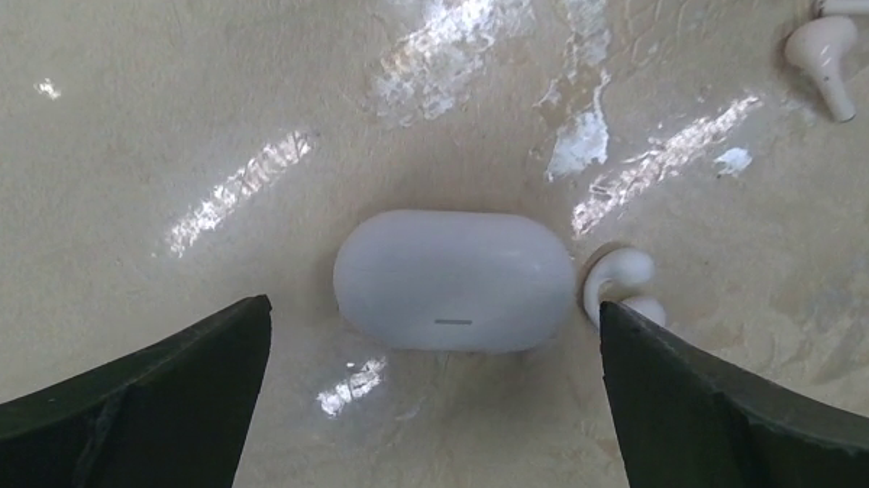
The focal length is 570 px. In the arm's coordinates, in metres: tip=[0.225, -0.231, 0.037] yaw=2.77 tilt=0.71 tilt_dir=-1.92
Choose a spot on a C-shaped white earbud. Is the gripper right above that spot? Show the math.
C-shaped white earbud: pixel (626, 268)
Going straight down, the gripper lands at: (433, 304)
Error right in the image ~ 0.055 m
Error up in the image ~ 0.007 m
Image right, in the arm's axes = (cos(yaw), sin(yaw)) = (cos(2.77), sin(2.77)) = (-0.932, 0.363)
Image up, in the arm's axes = (-sin(yaw), cos(yaw)) = (-0.363, -0.932)
Move = error right * image right + error up * image up = 0.055 * (-0.932, 0.363) + 0.007 * (-0.363, -0.932) = (-0.054, 0.013) m
Goal = tip + move = (0.225, -0.231) + (-0.054, 0.013) = (0.171, -0.218) m
Distance to move = sqrt((-0.054)**2 + 0.013**2) = 0.056 m
Lined up (within 0.02 m)? 0.056 >= 0.02, so no
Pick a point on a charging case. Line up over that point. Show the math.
Charging case: pixel (423, 280)
Going straight down, the gripper lands at: (433, 304)
Error right in the image ~ -0.003 m
Error up in the image ~ 0.007 m
Image right, in the arm's axes = (cos(yaw), sin(yaw)) = (cos(2.77), sin(2.77)) = (-0.932, 0.363)
Image up, in the arm's axes = (-sin(yaw), cos(yaw)) = (-0.363, -0.932)
Move = error right * image right + error up * image up = -0.003 * (-0.932, 0.363) + 0.007 * (-0.363, -0.932) = (0.000, -0.008) m
Goal = tip + move = (0.225, -0.231) + (0.000, -0.008) = (0.225, -0.239) m
Distance to move = sqrt(0.000**2 + (-0.008)**2) = 0.008 m
Lined up to begin with (within 0.02 m)? 0.008 < 0.02, so yes
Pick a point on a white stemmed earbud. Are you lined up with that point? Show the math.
White stemmed earbud: pixel (817, 48)
Going straight down, the gripper lands at: (433, 304)
Error right in the image ~ 0.105 m
Error up in the image ~ 0.070 m
Image right, in the arm's axes = (cos(yaw), sin(yaw)) = (cos(2.77), sin(2.77)) = (-0.932, 0.363)
Image up, in the arm's axes = (-sin(yaw), cos(yaw)) = (-0.363, -0.932)
Move = error right * image right + error up * image up = 0.105 * (-0.932, 0.363) + 0.070 * (-0.363, -0.932) = (-0.123, -0.027) m
Goal = tip + move = (0.225, -0.231) + (-0.123, -0.027) = (0.102, -0.258) m
Distance to move = sqrt((-0.123)**2 + (-0.027)**2) = 0.126 m
Lined up (within 0.02 m)? 0.126 >= 0.02, so no
